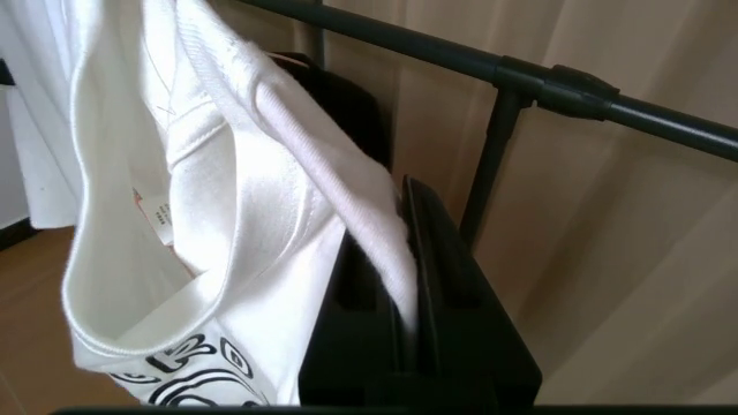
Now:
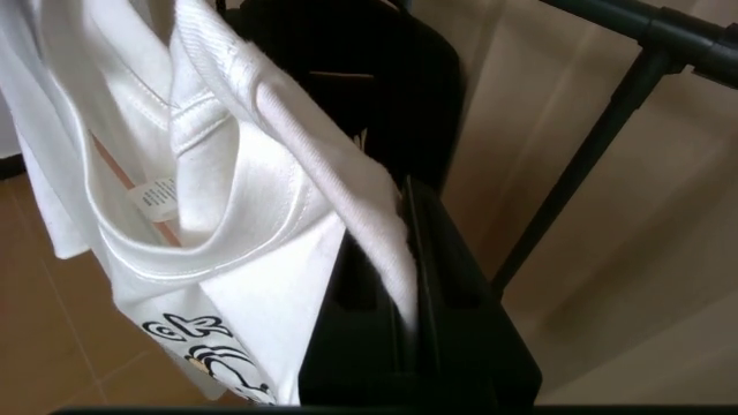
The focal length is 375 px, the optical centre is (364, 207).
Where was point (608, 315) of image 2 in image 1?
[558, 315]
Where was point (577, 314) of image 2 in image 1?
[532, 318]
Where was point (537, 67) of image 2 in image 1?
[444, 102]
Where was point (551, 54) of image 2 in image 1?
[453, 90]
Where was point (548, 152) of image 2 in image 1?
[471, 175]
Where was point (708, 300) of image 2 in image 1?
[632, 286]
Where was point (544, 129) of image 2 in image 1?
[463, 155]
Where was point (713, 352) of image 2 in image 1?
[649, 332]
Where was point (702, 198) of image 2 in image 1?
[602, 198]
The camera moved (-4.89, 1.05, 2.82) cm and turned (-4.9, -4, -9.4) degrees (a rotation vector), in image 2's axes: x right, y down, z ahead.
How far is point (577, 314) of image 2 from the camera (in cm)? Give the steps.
In image 1: (532, 318)
Lens distortion: small
Without the rotation = (532, 318) rotated by (4.9, 4, 9.4) degrees = (541, 315)
Parallax in x = 541 − 577 = -36 px
Pixels from centre = 541 − 364 = 177 px
Depth = (focal length × move right − pixels from centre × move ahead) / parallax = (375 × (-4.89) − 177 × 2.82) / (-36) = (-1833.75 − 499.14) / (-36) = -2332.89 / (-36) = 64.8 cm
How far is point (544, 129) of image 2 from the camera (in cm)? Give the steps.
In image 1: (463, 155)
Lens distortion: small
Without the rotation = (463, 155) rotated by (4.9, 4, 9.4) degrees = (503, 140)
Parallax in x = 503 − 544 = -41 px
Pixels from centre = 503 − 364 = 139 px
Depth = (focal length × move right − pixels from centre × move ahead) / parallax = (375 × (-4.89) − 139 × 2.82) / (-41) = (-1833.75 − 391.98) / (-41) = -2225.73 / (-41) = 54.3 cm
